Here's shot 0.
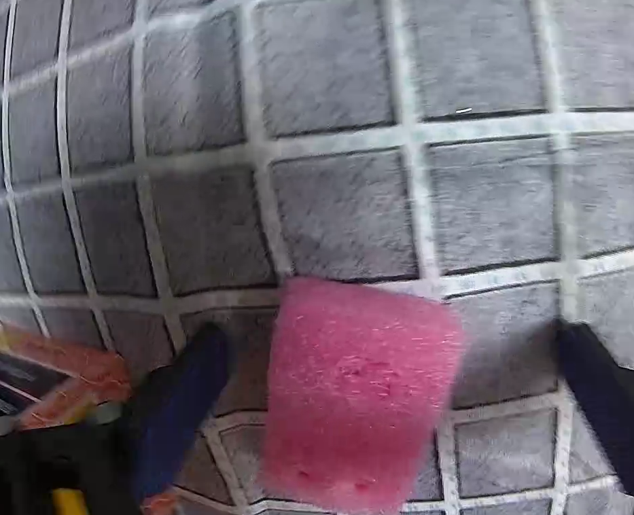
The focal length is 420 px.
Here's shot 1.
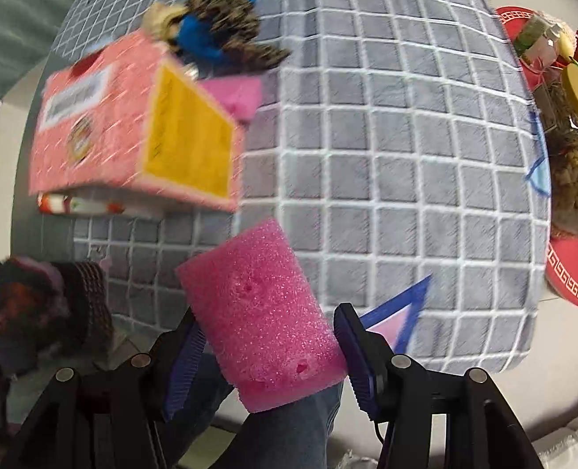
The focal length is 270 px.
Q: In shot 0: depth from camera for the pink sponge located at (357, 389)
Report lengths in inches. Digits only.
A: 3.9
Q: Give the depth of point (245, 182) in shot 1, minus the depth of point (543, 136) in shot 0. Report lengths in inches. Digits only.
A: 5.3
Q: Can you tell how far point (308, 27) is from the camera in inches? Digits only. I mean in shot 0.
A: 3.8
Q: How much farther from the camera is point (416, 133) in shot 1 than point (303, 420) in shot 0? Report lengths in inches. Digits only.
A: 3.9
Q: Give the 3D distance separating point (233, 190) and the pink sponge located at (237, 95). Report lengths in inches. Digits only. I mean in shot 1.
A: 3.1
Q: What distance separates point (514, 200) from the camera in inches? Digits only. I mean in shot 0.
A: 3.8
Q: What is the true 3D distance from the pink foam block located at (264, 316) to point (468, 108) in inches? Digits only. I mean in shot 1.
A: 9.8
